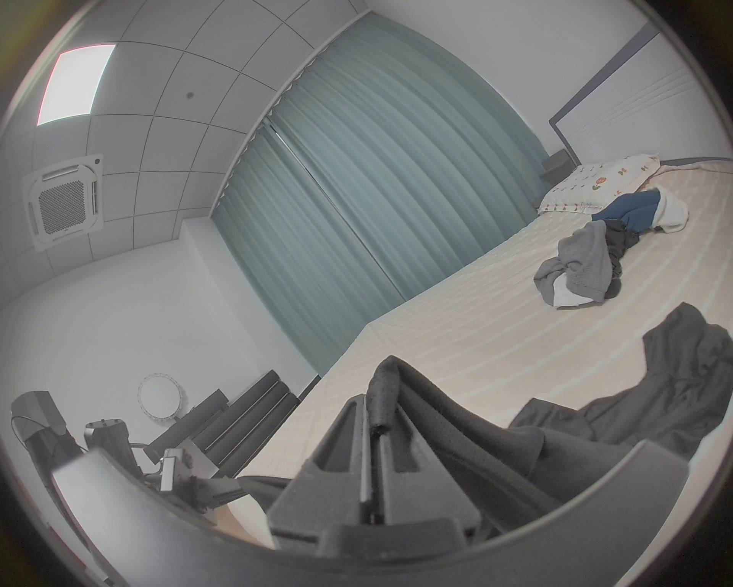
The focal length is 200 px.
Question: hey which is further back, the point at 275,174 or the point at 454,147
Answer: the point at 275,174

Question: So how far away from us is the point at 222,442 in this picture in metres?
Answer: 1.32 m

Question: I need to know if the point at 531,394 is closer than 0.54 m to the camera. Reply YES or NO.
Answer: YES

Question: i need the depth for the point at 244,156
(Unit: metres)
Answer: 1.88 m

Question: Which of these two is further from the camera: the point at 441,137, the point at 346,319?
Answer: the point at 346,319

